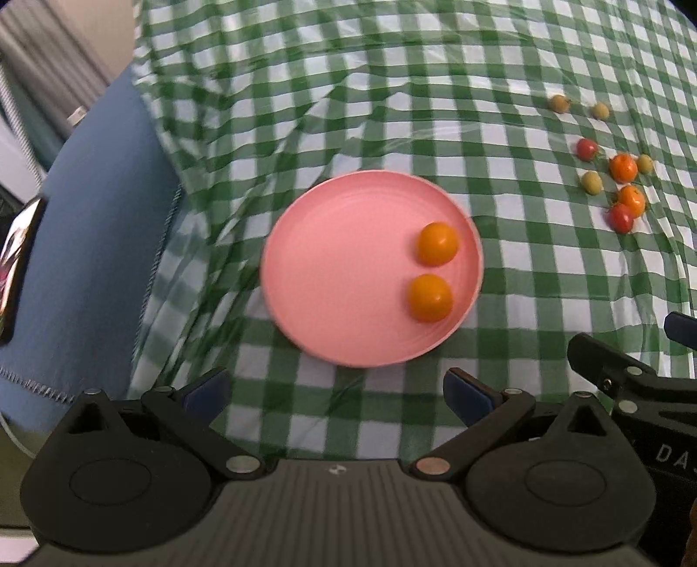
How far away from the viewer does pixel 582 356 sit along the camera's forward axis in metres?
0.119

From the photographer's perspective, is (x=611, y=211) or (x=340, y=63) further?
(x=340, y=63)

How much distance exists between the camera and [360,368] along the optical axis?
0.883 feet

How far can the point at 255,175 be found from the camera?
377mm

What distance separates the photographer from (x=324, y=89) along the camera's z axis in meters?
0.411

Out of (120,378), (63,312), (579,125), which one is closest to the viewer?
(63,312)

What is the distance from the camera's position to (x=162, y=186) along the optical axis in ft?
1.059

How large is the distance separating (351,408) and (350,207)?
0.636 feet

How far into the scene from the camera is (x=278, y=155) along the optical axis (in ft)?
1.195

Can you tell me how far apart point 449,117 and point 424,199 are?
0.154 metres

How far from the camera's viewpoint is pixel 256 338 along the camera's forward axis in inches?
11.61

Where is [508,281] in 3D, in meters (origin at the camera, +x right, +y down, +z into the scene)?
(0.155, -0.009, 0.270)

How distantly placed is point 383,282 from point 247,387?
15.7 cm

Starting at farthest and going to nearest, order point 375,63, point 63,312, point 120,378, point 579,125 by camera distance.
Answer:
point 375,63, point 579,125, point 120,378, point 63,312

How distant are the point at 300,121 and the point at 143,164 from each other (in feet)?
0.670

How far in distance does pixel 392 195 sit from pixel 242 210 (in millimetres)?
164

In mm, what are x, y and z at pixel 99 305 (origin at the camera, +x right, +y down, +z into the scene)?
(-221, 14, 237)

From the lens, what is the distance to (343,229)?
1.041ft

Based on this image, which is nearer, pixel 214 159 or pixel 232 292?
pixel 232 292

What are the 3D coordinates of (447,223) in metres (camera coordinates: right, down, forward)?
(0.101, -0.063, 0.289)

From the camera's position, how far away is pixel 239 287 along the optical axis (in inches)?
12.27

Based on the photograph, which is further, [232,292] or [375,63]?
[375,63]

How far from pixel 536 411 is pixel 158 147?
0.407m
